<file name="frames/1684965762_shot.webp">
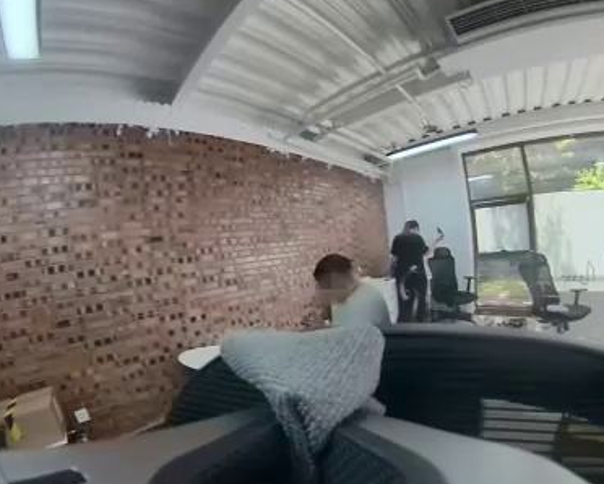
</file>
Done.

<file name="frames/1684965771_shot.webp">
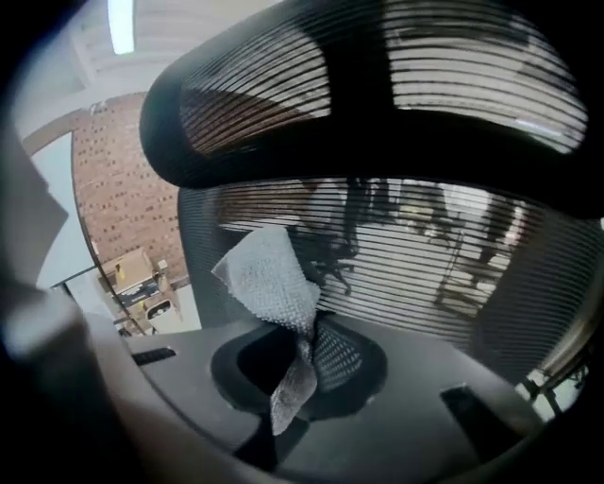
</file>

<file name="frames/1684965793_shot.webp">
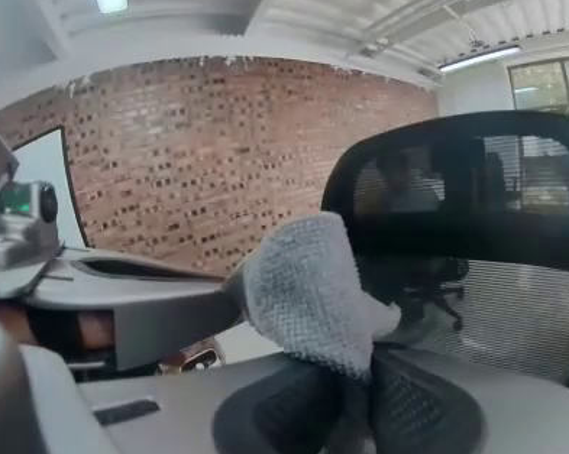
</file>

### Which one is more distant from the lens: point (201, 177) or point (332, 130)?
Point (332, 130).

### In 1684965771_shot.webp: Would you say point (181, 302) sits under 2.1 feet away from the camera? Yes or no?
No.

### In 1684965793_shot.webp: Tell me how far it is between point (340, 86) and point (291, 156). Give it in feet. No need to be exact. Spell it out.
Four feet.

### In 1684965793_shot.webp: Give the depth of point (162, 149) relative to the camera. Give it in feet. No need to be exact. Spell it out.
Six feet.

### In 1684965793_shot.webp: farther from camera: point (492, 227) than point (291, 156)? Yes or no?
No.

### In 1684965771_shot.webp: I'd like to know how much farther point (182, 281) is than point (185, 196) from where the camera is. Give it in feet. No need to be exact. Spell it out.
Four feet.

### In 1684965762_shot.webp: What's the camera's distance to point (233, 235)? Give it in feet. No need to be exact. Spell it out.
Seven feet.

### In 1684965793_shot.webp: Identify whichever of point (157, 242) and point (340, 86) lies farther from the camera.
Point (340, 86).

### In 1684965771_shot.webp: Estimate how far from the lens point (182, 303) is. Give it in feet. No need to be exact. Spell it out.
Four feet.

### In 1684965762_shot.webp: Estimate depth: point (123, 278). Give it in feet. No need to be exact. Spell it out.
Five feet.

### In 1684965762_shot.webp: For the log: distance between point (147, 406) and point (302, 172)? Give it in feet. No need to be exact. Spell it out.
Nine feet.

